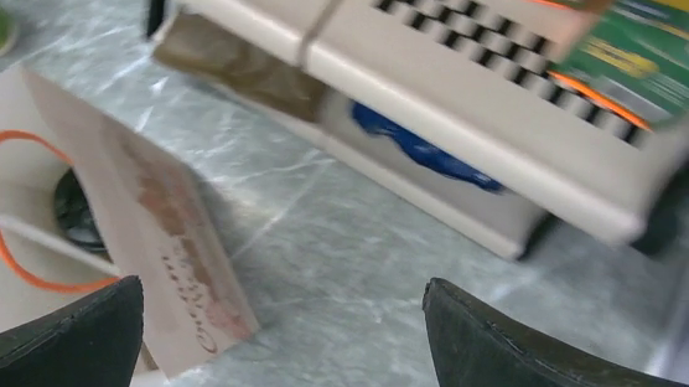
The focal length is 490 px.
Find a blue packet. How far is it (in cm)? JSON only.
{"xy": [450, 169], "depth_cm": 46.4}
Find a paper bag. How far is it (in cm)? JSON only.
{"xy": [153, 222], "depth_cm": 35.7}
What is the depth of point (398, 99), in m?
0.31
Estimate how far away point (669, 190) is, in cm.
27.9
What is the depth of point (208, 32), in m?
0.50
